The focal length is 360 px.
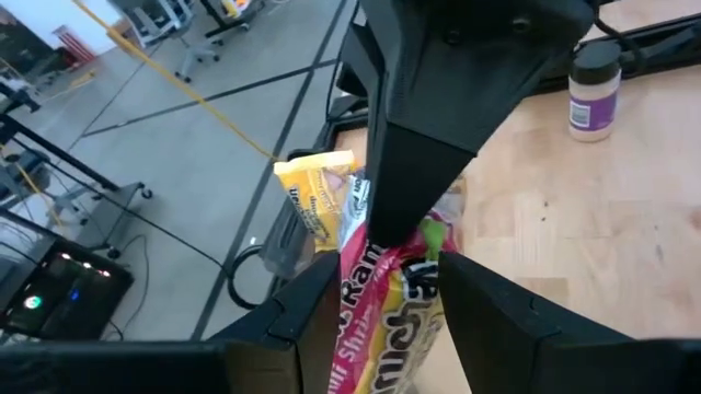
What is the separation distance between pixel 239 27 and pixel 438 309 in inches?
186.21

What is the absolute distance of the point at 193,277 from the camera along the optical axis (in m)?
1.950

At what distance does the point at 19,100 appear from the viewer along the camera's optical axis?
6.407 feet

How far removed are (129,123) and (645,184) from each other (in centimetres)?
459.7

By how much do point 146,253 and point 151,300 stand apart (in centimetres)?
42.9

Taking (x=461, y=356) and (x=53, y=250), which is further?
(x=53, y=250)

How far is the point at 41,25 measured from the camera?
18.126 ft

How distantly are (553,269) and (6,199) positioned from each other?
3.059m

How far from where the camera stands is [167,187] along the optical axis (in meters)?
2.695

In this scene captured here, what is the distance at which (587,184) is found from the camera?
40.4cm

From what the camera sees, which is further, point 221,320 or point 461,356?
point 221,320

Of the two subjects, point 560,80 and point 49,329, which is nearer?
point 560,80

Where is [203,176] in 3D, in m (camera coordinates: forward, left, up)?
(2.544, 1.080, 0.172)

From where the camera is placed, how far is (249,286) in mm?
1664

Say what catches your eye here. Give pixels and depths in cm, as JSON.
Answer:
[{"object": "packet", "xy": [382, 327], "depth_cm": 11.1}]

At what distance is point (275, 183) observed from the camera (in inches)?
83.55

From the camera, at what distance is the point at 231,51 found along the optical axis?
3807 mm

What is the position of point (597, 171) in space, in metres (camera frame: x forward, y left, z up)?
(0.408, -0.284, 0.034)
